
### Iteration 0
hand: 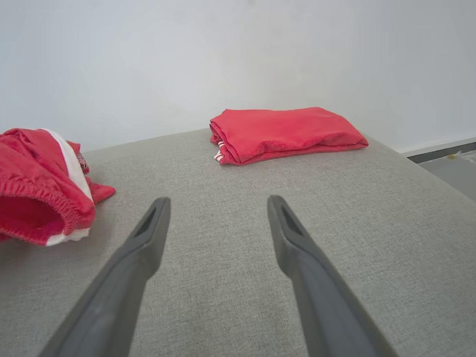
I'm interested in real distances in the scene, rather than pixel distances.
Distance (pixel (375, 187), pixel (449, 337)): 16.2 cm

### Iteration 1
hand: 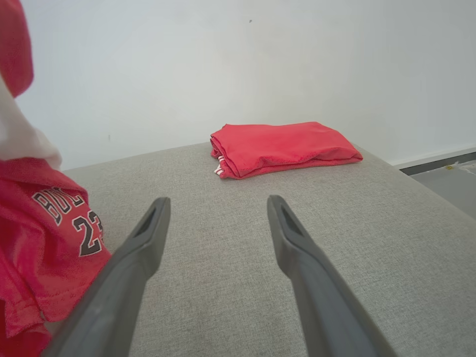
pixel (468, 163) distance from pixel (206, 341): 116.9 cm

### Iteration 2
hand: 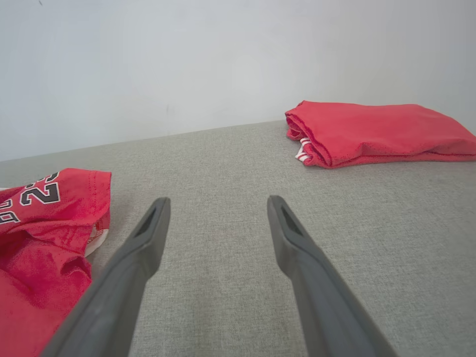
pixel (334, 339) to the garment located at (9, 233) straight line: 25.1 cm
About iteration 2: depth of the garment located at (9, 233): 18.6 cm
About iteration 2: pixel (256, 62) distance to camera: 53.3 cm
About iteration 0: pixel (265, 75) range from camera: 61.3 cm
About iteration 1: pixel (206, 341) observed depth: 17.2 cm
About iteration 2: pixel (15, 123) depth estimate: 56.5 cm
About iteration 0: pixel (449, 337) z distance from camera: 14.9 cm
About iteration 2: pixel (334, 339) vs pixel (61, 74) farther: pixel (61, 74)
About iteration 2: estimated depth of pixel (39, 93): 53.3 cm
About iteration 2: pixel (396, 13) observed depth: 49.9 cm
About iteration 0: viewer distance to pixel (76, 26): 47.7 cm
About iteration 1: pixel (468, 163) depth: 91.2 cm
